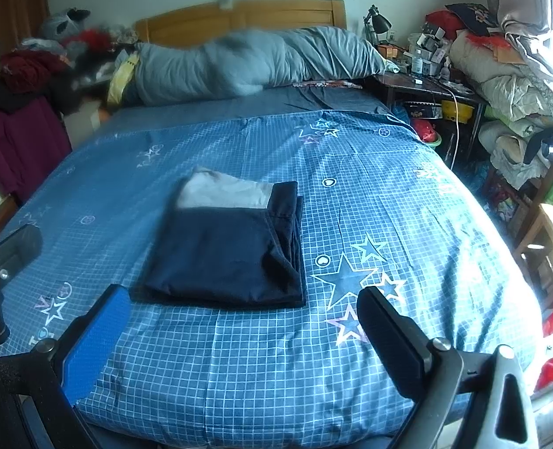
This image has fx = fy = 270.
camera depth of the spot at column 161, row 425:
27.2 centimeters.
the spot at column 343, row 126 / the bedspread near column 400, row 203 distance:
44.4 centimeters.
farther one between the spot at column 48, row 124 and the spot at column 314, row 15:
The spot at column 314, row 15.
